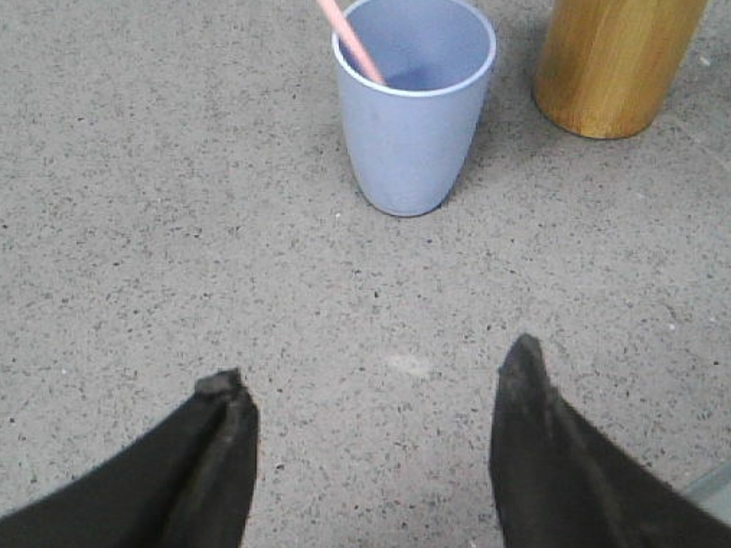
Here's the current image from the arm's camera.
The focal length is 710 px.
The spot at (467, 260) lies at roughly 15.5 in from the camera.
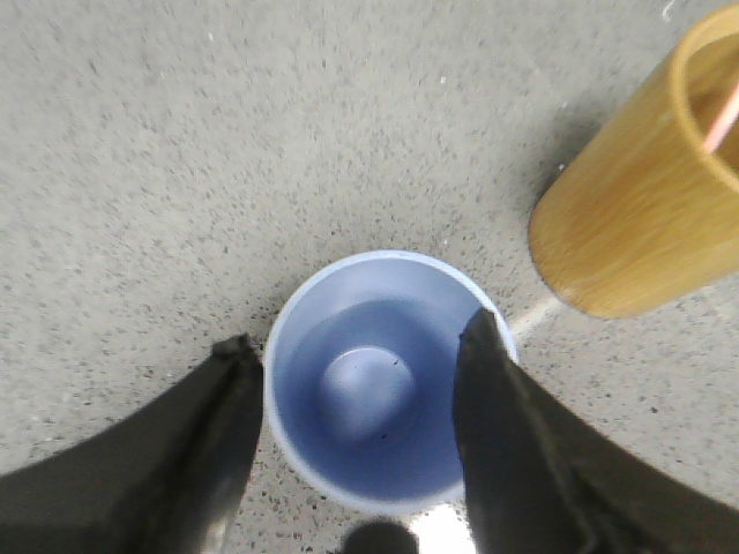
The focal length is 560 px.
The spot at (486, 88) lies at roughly 13.1 in from the camera.
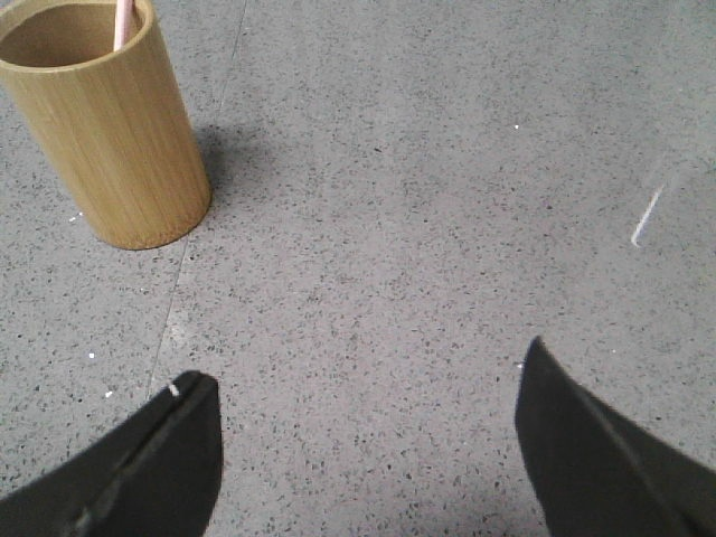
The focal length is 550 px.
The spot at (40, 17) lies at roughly 11.6 in from the camera.
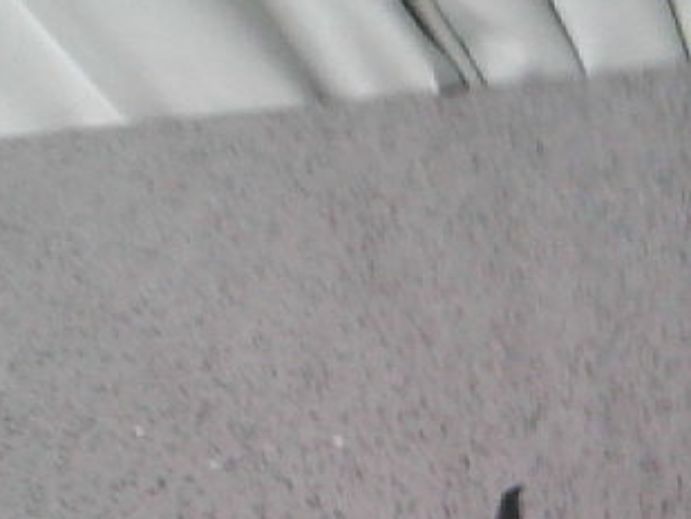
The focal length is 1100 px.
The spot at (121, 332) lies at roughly 20.5 in from the camera.
